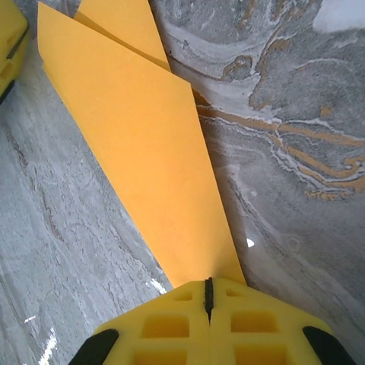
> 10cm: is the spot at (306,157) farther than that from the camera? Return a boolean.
False
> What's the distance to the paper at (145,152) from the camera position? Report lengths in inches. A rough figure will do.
Approx. 4in.
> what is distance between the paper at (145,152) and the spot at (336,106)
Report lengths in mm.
Approx. 63mm.
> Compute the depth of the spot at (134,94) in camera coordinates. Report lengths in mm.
Approx. 106mm.
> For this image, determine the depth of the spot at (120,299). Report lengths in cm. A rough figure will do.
Approx. 13cm.
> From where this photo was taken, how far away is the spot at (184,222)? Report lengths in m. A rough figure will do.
Approx. 0.10m.
